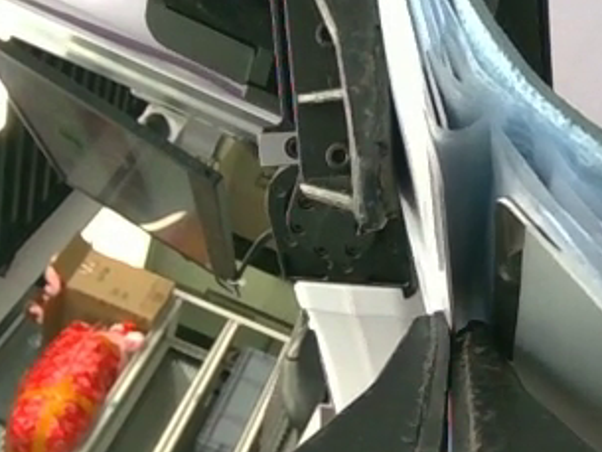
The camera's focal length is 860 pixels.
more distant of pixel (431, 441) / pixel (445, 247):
pixel (445, 247)
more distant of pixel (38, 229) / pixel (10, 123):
pixel (38, 229)
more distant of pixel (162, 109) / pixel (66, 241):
pixel (66, 241)
